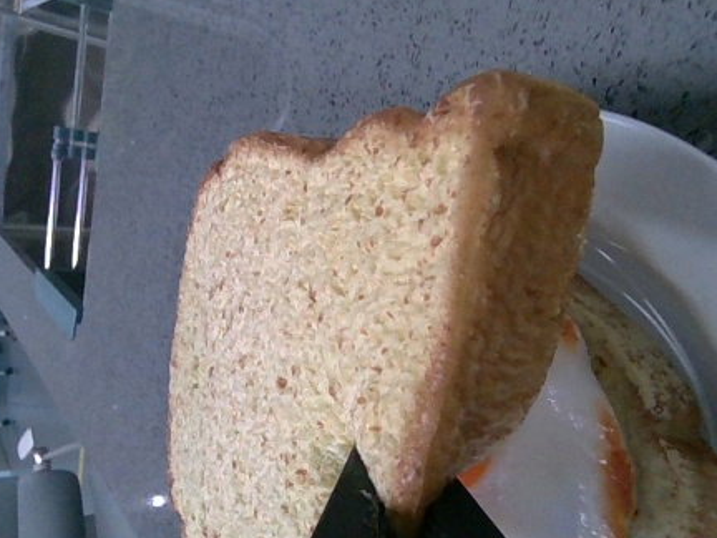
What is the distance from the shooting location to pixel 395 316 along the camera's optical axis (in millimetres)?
89

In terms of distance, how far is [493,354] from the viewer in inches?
3.21

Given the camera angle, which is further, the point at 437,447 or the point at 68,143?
the point at 68,143

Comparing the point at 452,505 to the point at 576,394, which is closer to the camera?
the point at 452,505

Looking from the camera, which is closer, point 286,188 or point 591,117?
point 591,117

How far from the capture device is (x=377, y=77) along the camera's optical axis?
0.938 feet

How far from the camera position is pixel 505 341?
82mm

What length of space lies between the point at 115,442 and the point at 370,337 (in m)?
0.516

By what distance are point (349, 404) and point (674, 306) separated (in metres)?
0.093

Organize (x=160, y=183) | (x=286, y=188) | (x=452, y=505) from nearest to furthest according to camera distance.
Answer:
1. (x=452, y=505)
2. (x=286, y=188)
3. (x=160, y=183)

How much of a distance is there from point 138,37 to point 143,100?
5.9cm

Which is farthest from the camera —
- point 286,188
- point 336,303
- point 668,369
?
point 668,369

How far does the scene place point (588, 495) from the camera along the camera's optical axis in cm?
14.4

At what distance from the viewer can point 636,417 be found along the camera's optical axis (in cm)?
14.6

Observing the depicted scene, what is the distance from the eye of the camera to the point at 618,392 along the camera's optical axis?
0.148 m

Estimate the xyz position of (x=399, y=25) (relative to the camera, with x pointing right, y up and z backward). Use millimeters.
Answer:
(16, 99, -277)

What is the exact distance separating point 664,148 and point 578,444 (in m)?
0.067

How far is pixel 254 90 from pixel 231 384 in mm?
263

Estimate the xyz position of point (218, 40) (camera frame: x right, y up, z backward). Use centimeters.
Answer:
(-8.8, 14.2, -41.6)

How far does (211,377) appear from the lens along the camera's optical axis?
0.518 ft

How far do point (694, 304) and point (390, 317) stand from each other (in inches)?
3.59

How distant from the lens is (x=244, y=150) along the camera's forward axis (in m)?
0.153

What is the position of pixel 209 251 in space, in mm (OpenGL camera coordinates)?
(-38, 4, -166)
